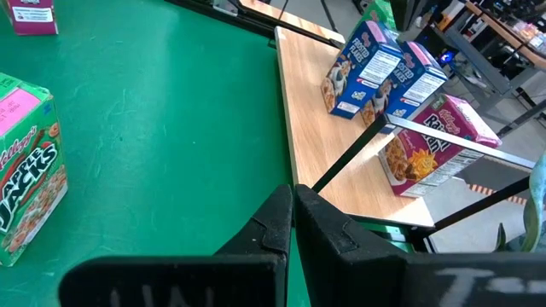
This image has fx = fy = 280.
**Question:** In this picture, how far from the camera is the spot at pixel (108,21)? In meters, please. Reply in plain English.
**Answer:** The camera is separated from the spot at pixel (108,21) by 0.43 meters.

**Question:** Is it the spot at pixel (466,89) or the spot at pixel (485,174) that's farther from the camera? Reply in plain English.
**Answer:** Measured from the camera, the farther of the spot at pixel (466,89) and the spot at pixel (485,174) is the spot at pixel (466,89).

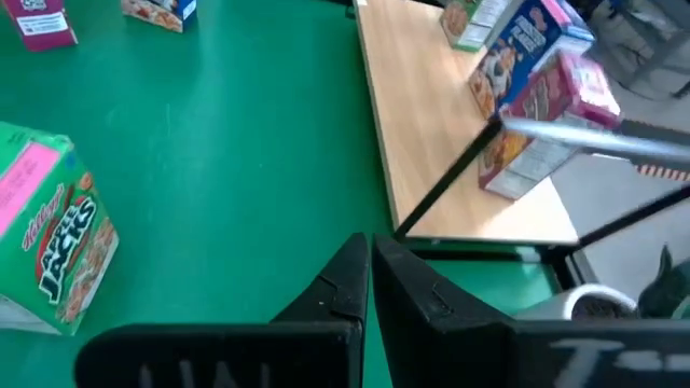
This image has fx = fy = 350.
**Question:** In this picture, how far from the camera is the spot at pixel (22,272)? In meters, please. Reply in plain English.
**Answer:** The camera is separated from the spot at pixel (22,272) by 0.16 meters.

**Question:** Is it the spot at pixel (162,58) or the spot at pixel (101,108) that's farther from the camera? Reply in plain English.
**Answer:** Measured from the camera, the farther of the spot at pixel (162,58) and the spot at pixel (101,108) is the spot at pixel (162,58).

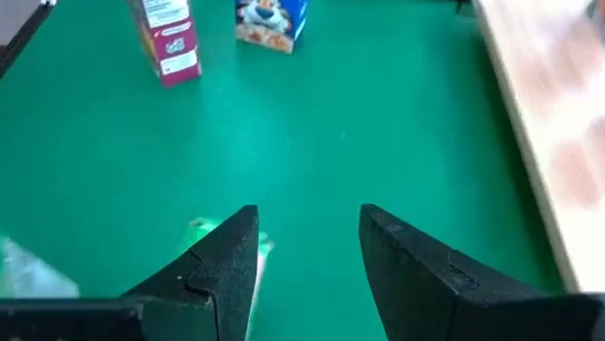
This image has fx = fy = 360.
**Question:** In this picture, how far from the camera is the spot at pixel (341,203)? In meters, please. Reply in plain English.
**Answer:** The camera is separated from the spot at pixel (341,203) by 0.32 meters.

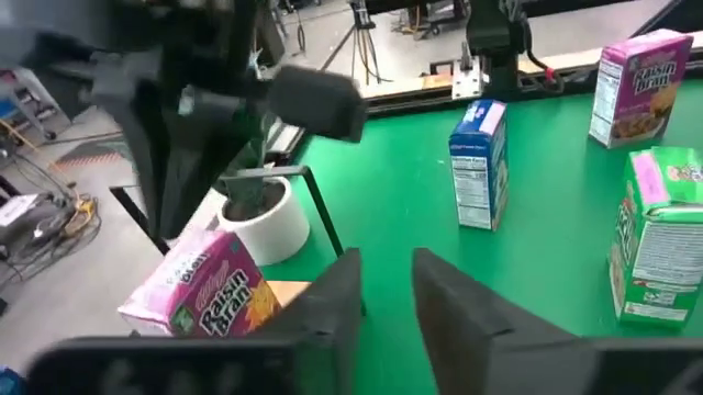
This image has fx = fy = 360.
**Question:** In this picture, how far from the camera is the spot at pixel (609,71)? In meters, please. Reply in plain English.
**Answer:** The camera is separated from the spot at pixel (609,71) by 0.41 meters.

